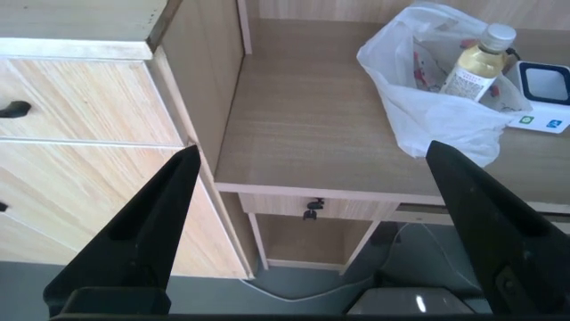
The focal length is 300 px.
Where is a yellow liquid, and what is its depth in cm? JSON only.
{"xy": [484, 63], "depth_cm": 41.3}
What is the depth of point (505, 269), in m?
0.083
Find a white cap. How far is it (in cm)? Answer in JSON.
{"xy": [500, 34], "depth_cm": 39.0}
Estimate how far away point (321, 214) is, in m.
0.566
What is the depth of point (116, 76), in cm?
27.9
